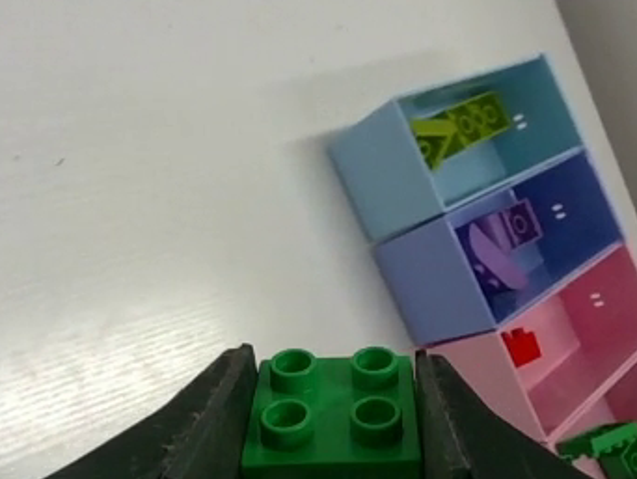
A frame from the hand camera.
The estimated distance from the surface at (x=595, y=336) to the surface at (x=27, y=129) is 43 cm.
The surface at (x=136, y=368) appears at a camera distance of 37 cm.
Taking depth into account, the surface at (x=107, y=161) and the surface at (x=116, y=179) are 1 cm apart.
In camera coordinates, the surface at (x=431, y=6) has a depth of 58 cm.
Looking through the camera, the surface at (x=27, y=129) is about 38 cm away.
